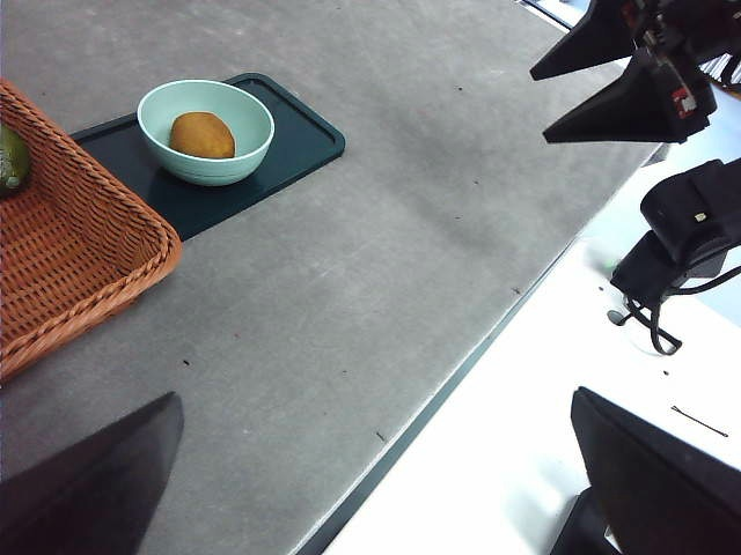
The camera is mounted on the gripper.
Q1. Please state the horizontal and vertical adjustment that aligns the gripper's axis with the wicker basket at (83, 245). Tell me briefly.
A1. You'd move 9.4 inches to the left and 2.1 inches down.

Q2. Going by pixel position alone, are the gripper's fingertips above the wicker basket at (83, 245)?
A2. No.

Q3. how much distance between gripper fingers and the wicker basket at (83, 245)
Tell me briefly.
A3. It's 15.4 inches.

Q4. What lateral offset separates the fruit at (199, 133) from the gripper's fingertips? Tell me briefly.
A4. Something like 6.5 inches to the left.

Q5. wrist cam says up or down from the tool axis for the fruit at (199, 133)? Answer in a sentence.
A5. It has to go up to point at the fruit at (199, 133).

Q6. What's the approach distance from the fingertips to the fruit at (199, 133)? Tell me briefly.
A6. 15.6 inches.

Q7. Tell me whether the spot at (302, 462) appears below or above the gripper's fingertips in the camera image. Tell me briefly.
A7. The spot at (302, 462) appears below the gripper's fingertips in the camera image.

